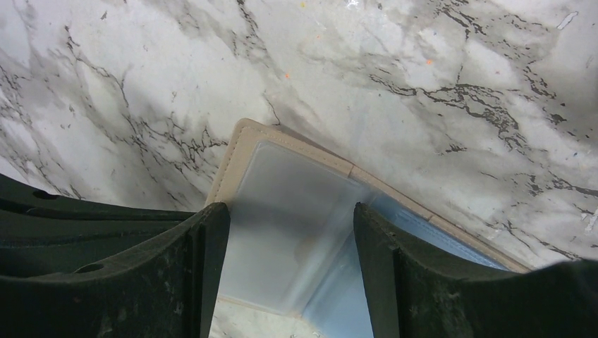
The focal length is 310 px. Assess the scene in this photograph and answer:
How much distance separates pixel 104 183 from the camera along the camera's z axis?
0.741 feet

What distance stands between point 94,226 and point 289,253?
0.301 ft

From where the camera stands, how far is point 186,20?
16.1cm

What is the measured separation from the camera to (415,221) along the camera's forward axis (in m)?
0.14

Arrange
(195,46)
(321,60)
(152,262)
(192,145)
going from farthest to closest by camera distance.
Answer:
1. (192,145)
2. (195,46)
3. (321,60)
4. (152,262)

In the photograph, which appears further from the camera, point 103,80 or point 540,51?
point 103,80

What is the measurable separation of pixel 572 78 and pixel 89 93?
0.852 ft

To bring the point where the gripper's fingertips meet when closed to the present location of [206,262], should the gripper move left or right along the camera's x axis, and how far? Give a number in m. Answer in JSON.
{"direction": "left", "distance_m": 0.030}

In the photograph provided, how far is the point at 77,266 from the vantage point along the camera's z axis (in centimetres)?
12.8

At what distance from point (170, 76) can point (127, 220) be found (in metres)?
0.09

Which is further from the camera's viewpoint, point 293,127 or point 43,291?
point 293,127

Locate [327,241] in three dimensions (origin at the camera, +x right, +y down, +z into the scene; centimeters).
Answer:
(1.4, 3.7, 16.2)

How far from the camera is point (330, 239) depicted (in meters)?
0.16

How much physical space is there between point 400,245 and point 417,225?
6.1cm

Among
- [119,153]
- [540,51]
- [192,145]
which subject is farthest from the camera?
[119,153]

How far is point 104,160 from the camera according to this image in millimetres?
218

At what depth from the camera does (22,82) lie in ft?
0.74

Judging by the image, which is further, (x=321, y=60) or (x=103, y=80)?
(x=103, y=80)

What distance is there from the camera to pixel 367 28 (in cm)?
13.0

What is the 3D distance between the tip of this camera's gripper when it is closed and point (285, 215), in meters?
0.009

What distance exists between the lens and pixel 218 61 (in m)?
0.16

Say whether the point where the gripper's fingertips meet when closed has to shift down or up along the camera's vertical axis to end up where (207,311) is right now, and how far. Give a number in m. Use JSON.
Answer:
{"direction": "down", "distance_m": 0.035}

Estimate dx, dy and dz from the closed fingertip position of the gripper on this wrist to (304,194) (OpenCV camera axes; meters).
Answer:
(0.007, -0.007, 0.003)

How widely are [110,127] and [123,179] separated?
38 millimetres

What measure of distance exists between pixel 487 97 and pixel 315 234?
0.10m

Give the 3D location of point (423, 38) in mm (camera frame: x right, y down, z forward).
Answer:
(50, -54, 123)

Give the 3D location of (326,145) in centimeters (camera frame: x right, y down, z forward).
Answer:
(1.3, -1.2, 15.2)
